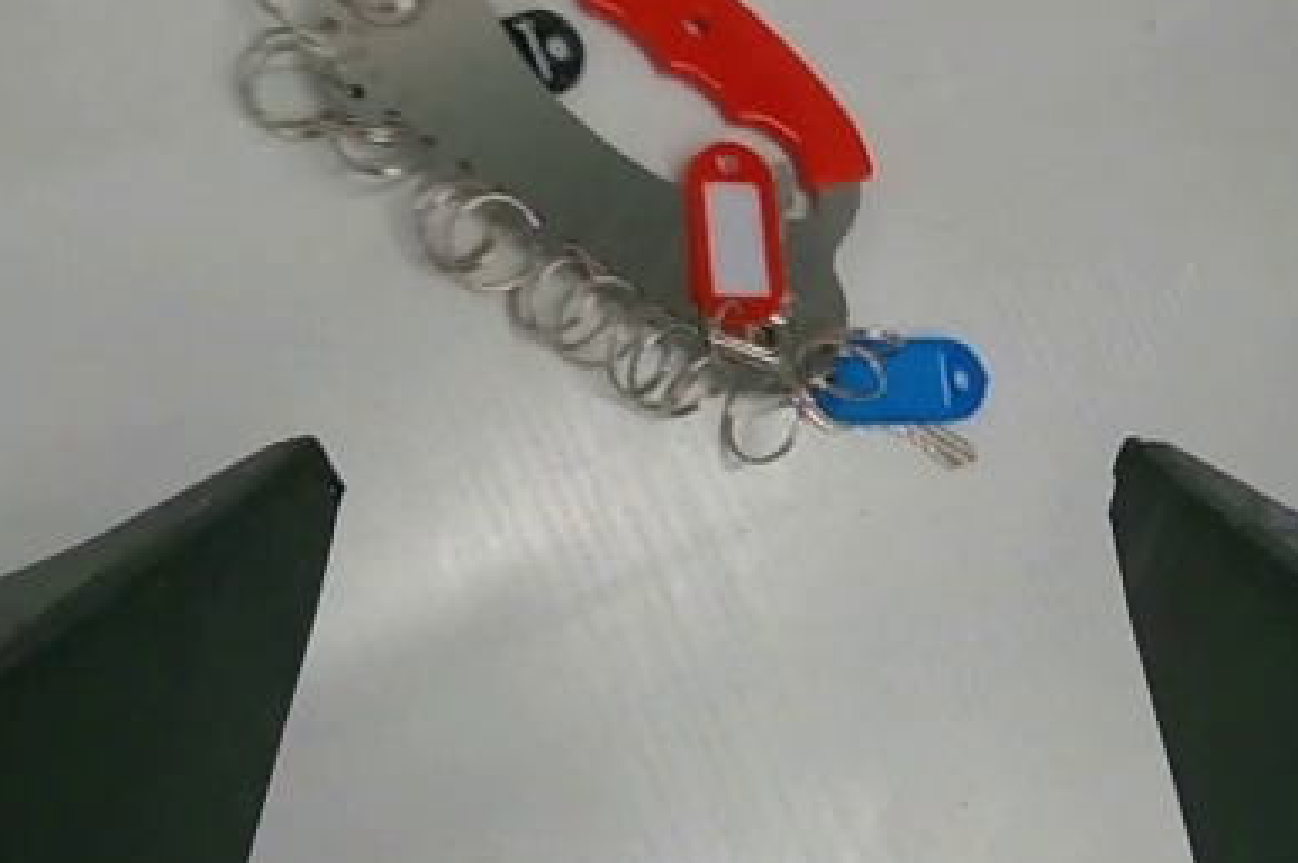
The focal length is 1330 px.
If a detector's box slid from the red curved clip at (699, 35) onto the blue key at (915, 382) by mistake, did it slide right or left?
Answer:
right
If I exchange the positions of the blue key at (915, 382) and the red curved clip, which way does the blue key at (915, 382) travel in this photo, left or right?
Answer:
left
